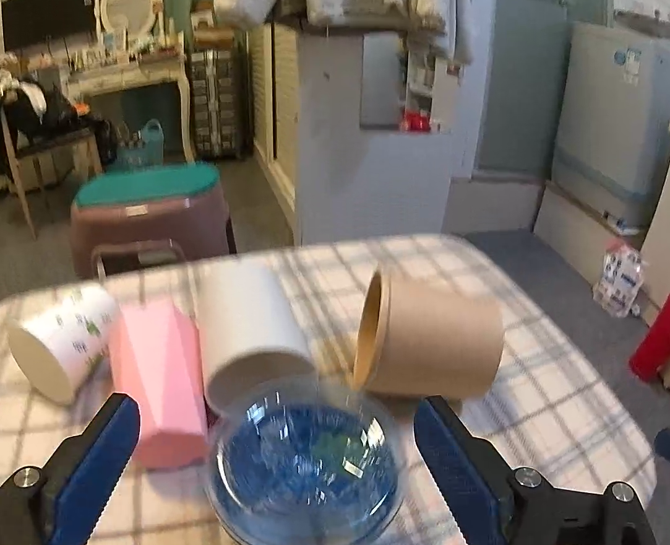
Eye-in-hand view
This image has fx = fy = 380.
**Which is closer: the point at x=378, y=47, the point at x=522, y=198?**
the point at x=378, y=47

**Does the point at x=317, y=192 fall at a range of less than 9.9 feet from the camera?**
yes

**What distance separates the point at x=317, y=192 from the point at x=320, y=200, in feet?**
roughly 0.1 feet

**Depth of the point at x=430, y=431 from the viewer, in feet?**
roughly 0.3 feet

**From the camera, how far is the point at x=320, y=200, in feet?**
roughly 4.3 feet

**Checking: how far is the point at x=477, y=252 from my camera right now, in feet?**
roughly 1.5 feet

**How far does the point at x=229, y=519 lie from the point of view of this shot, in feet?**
roughly 0.3 feet

